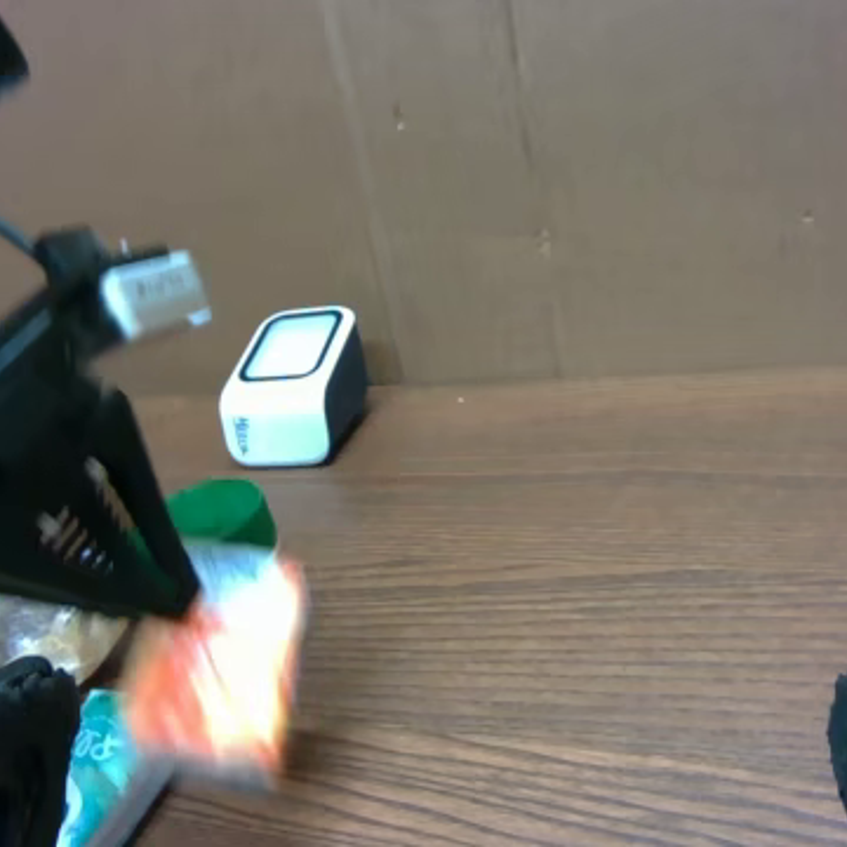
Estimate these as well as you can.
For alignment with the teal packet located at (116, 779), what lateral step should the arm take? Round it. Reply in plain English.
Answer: It's 14 cm to the left.
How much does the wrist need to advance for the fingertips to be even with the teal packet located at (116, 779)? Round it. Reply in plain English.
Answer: 14 cm from the fingertips.
